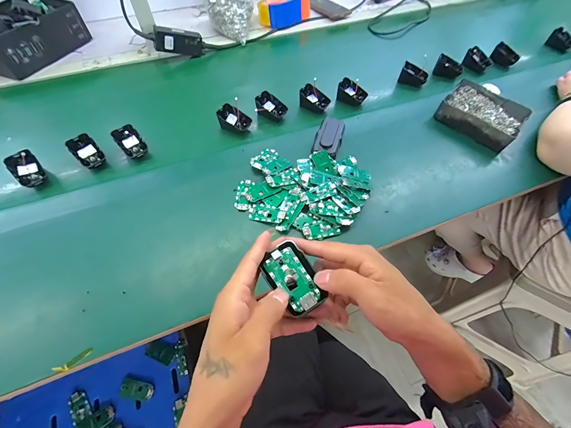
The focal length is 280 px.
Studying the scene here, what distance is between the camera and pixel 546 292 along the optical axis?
0.688 meters

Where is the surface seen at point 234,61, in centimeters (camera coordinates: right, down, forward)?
(-15.0, -45.2, 83.3)

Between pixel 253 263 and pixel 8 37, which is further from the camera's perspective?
pixel 8 37

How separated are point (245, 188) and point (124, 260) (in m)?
0.233

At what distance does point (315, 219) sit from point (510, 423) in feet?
1.081

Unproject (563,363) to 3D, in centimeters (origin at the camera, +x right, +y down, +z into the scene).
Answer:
(80.1, 43.1, 80.7)

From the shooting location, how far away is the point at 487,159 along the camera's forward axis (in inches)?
23.45

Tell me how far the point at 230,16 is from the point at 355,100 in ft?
1.424

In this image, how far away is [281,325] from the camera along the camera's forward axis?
0.261m

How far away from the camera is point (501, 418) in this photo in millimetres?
267

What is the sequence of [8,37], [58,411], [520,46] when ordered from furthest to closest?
[520,46]
[8,37]
[58,411]

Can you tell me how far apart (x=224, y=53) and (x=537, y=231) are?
927 millimetres

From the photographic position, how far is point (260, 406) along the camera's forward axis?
42.1 centimetres

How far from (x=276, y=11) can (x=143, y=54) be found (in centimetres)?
39.4

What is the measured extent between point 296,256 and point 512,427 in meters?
0.259

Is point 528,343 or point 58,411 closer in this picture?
point 58,411

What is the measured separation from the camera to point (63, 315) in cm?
40.0

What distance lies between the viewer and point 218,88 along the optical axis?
0.855 meters

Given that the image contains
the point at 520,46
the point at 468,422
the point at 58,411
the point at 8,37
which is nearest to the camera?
the point at 468,422

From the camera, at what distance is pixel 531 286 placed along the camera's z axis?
70.1 centimetres

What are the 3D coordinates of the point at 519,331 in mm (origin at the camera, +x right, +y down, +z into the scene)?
(930, 466, 1115)

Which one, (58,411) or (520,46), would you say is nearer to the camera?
(58,411)

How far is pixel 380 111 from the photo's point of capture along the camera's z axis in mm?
663
